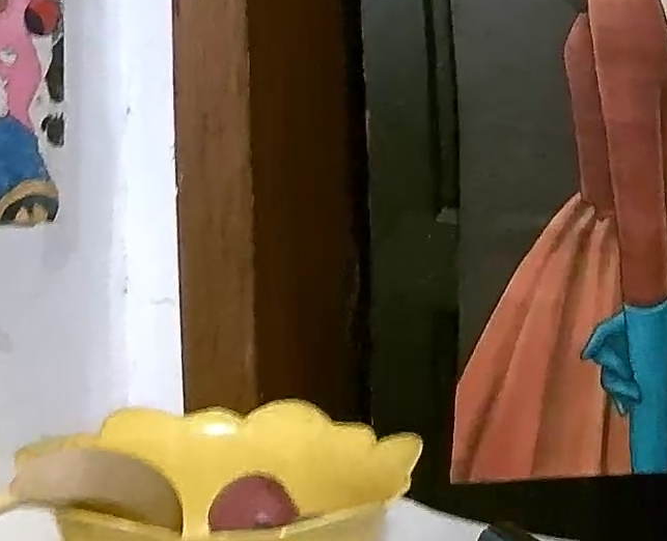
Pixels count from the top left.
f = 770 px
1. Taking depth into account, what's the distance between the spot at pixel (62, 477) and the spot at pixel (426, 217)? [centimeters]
About 61.6 cm.
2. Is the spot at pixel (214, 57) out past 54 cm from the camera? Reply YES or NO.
YES.
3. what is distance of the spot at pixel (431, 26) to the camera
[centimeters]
About 86.9 cm.
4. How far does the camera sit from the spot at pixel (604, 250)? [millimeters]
About 902 mm.
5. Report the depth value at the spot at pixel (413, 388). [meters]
About 0.894 m.
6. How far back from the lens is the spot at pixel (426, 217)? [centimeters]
About 88.1 cm.
